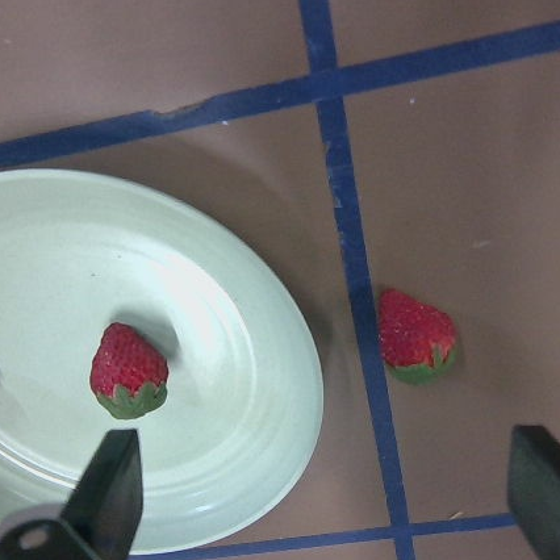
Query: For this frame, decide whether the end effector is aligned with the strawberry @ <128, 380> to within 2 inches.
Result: no
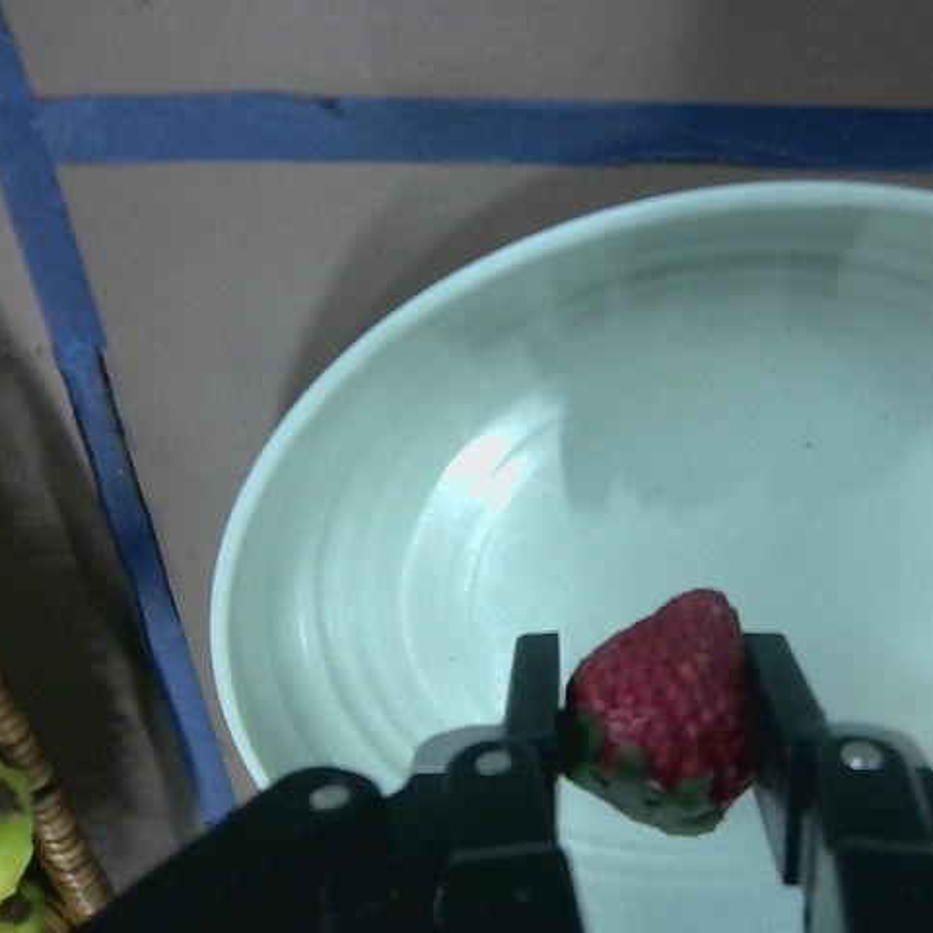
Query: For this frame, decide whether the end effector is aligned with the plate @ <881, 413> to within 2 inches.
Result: no
